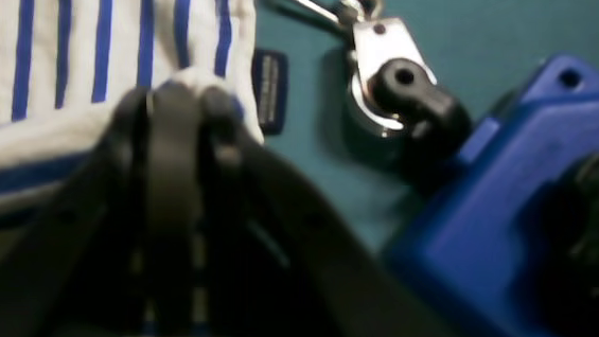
Input: hey which is further back, the spot at (2,313) or the spot at (583,68)
Output: The spot at (583,68).
Input: Is the spot at (350,50) or the spot at (74,259) the nearer one?
Output: The spot at (74,259).
Input: How far from the camera would you say the spot at (426,15) is? Round it.
Output: 25 cm.
Input: Compute the depth of the spot at (351,106) in camera coordinates. Round it.
Output: 22 cm.
Input: Work out how far the spot at (565,160) is from the camera's viewpoint. Round it.
Output: 21 cm.
Input: distance the spot at (351,106) and the spot at (565,160)
Round it.
Output: 7 cm.
